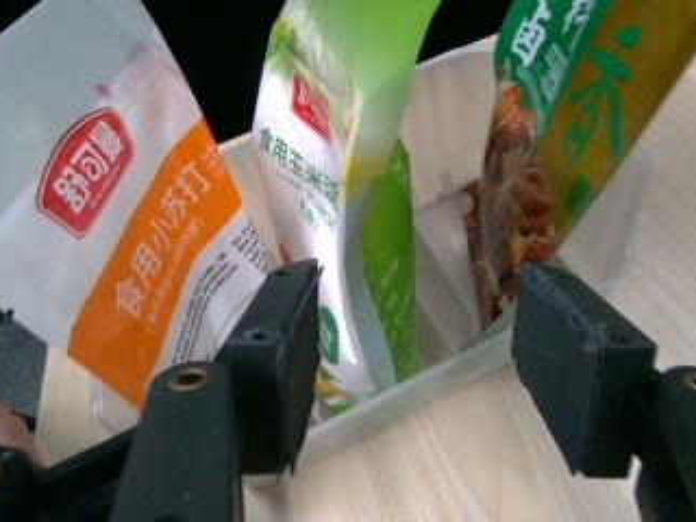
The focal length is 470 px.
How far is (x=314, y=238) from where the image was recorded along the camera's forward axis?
20.4cm

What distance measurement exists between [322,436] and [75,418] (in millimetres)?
183

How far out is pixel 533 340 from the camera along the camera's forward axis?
0.09m

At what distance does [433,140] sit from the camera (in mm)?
291

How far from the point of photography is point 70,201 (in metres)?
0.13

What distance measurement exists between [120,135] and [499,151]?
0.16 metres

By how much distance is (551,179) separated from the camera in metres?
0.17

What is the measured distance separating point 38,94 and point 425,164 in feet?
0.71

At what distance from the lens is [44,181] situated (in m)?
0.13

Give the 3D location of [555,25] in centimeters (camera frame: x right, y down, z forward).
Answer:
(7.7, -8.8, 17.1)

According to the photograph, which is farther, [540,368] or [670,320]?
[670,320]

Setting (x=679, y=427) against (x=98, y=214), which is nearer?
(x=679, y=427)

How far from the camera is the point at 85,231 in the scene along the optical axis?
5.48 inches

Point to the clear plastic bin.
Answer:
[433,377]

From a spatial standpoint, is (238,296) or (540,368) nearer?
(540,368)

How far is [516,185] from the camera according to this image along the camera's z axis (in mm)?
195

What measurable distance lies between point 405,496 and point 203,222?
6.08 inches

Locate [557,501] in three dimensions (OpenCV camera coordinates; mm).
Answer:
(91, 105, 200)
